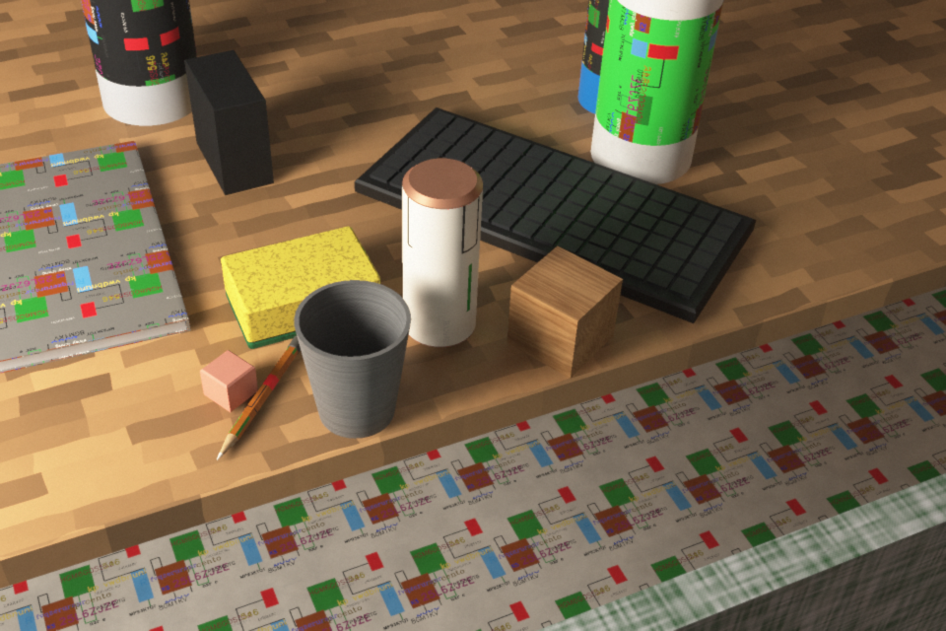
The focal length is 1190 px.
How far does point x=498, y=443 lie from the point of view of this shot?
Options: 1116 mm | 2038 mm
Answer: 2038 mm
Tell me how far into the scene point x=10, y=261 sits, measured from the camera.
Options: 889 mm | 324 mm | 537 mm
Answer: 889 mm
How far back from the lens is the sponge located at x=288, y=279?
Options: 847 mm | 393 mm
Answer: 847 mm
depth of point x=27, y=172
Options: 970 mm | 529 mm
Answer: 970 mm
